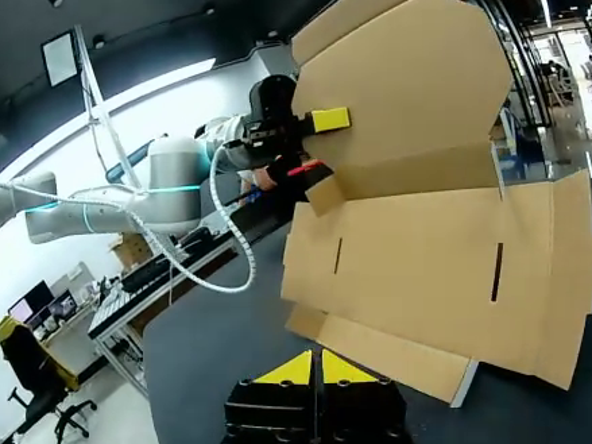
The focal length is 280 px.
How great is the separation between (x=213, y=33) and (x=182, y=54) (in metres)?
0.57

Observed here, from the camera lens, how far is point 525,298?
140 millimetres

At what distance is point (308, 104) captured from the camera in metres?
0.33

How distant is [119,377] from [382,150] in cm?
301.8

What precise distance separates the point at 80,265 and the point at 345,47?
3.32 m

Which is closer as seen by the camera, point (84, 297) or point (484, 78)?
point (484, 78)

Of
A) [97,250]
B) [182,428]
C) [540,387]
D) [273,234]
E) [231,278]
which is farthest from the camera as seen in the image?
[97,250]

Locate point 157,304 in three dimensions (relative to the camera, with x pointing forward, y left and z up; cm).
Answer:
(137.9, 76.9, -42.6)

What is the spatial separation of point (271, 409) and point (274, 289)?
16.98 inches

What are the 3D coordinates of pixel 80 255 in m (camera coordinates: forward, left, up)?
(2.453, 2.387, -0.284)

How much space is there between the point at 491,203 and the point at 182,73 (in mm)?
3586

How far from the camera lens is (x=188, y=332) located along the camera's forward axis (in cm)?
48.3

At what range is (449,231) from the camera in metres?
0.21

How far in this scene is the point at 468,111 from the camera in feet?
0.59

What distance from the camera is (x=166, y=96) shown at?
3086 mm

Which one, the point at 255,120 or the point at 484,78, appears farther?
the point at 255,120

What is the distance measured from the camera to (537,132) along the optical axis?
166.3 centimetres

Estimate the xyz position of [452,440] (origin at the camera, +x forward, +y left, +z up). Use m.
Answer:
(0.124, -0.101, -0.141)

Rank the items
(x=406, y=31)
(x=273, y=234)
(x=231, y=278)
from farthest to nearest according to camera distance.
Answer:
(x=273, y=234) → (x=231, y=278) → (x=406, y=31)

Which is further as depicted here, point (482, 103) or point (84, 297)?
point (84, 297)

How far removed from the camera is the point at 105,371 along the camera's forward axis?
233.3 cm

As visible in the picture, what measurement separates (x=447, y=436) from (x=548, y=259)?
13.8cm

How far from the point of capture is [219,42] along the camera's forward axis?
3.28 m
